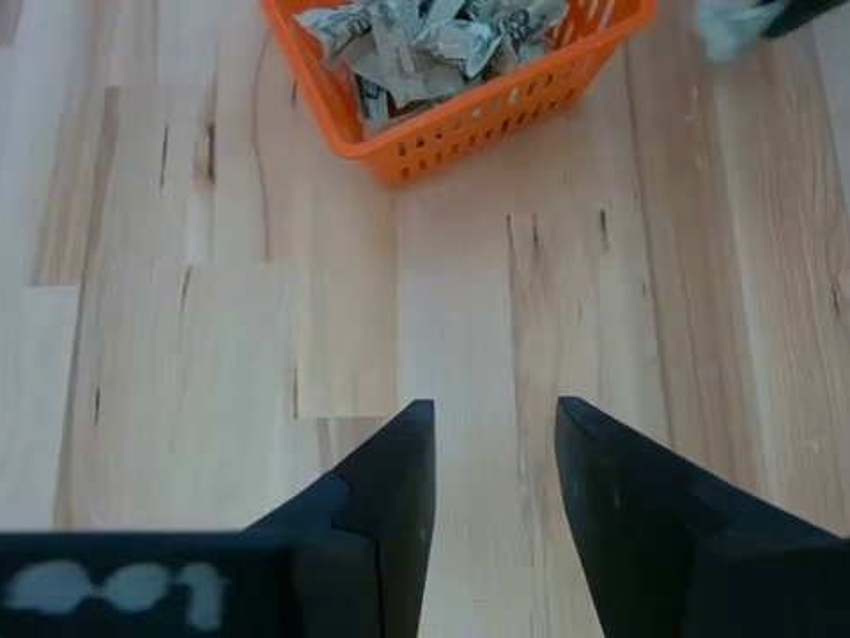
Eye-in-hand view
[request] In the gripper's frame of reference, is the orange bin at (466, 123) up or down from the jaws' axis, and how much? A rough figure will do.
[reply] up 0.05 m
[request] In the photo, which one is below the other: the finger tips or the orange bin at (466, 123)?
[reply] the finger tips
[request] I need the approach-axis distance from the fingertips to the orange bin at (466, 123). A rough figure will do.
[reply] 0.11 m
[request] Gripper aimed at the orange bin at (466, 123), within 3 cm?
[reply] no
